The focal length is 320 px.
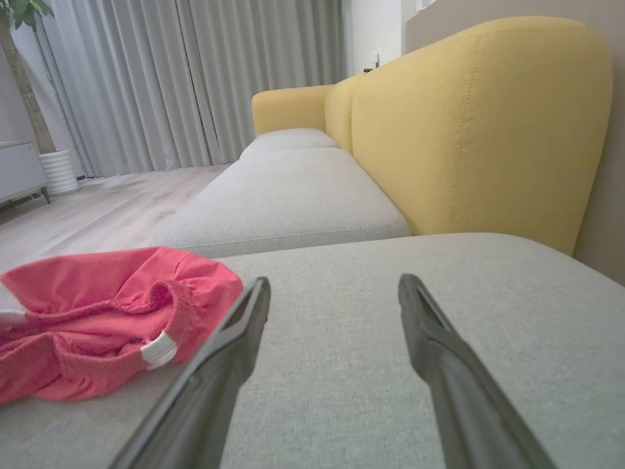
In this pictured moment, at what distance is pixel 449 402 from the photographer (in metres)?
0.063

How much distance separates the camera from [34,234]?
198.0 cm

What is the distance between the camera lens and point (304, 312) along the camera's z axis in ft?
0.996

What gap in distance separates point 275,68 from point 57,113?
7.531 feet

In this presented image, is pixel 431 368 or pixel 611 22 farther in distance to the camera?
pixel 611 22

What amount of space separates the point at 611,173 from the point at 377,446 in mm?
690

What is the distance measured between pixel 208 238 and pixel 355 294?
0.407 meters

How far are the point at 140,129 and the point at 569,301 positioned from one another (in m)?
4.098

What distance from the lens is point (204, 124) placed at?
142.39 inches

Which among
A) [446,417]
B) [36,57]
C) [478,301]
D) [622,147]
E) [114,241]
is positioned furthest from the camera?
[36,57]

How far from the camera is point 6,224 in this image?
2.268 meters

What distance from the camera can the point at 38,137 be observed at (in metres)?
2.932

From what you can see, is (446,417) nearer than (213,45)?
Yes

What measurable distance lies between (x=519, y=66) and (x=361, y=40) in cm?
244.4

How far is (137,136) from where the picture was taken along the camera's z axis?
11.887 feet

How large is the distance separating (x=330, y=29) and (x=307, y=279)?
3.697 meters

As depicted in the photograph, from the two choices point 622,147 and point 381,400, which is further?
point 622,147

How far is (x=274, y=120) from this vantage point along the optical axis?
284.7cm

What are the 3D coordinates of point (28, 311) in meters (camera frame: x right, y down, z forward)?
(-0.235, 0.063, 0.265)

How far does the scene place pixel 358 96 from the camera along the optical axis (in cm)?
139.4

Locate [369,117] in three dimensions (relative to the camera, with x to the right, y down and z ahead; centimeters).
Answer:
(20.7, -42.2, 118.6)

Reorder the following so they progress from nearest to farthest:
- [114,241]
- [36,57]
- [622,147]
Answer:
[622,147] → [114,241] → [36,57]

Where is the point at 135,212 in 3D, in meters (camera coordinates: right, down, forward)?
(-1.178, -0.142, 2.199)
